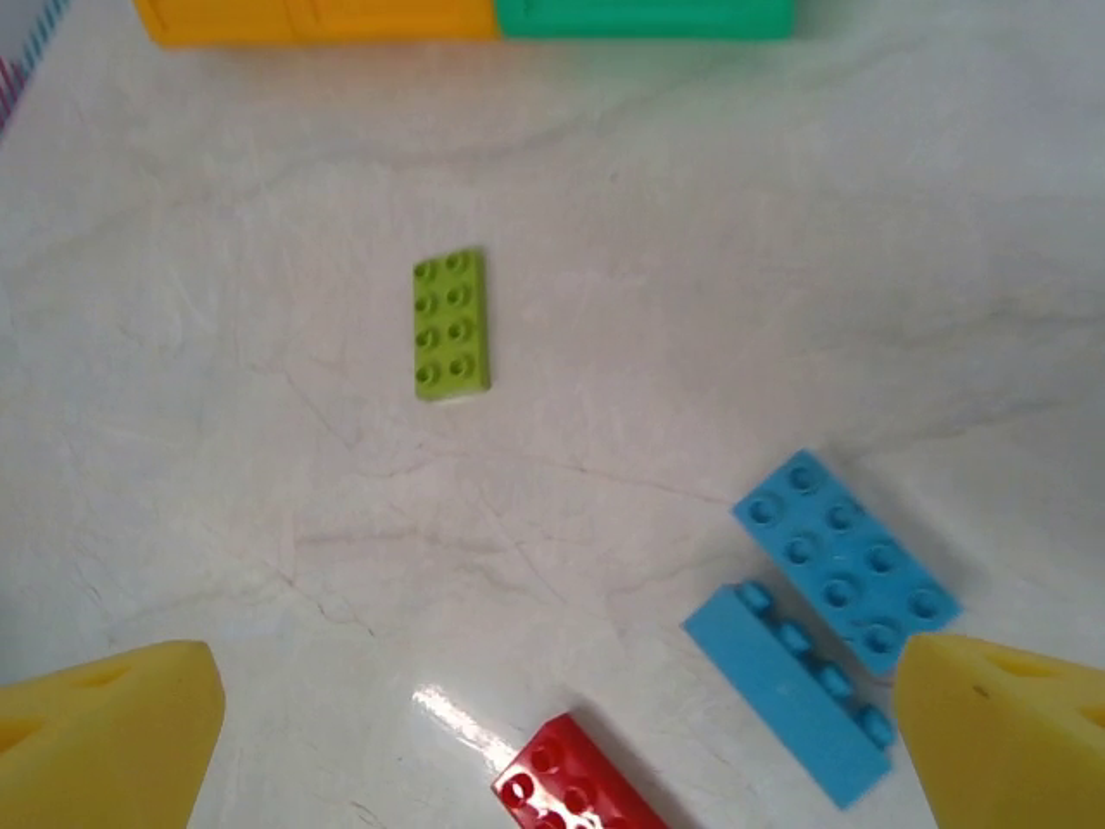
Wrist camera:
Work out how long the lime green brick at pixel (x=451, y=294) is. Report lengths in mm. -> It comes to about 62 millimetres.
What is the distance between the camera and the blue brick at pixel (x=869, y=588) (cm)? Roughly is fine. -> Roughly 20 centimetres.
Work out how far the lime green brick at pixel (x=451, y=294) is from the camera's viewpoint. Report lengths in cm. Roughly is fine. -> 29 centimetres, roughly.
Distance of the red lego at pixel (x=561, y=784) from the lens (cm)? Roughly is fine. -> Close to 22 centimetres.
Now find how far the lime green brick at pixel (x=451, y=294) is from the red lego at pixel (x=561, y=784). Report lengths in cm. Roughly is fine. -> Just about 19 centimetres.
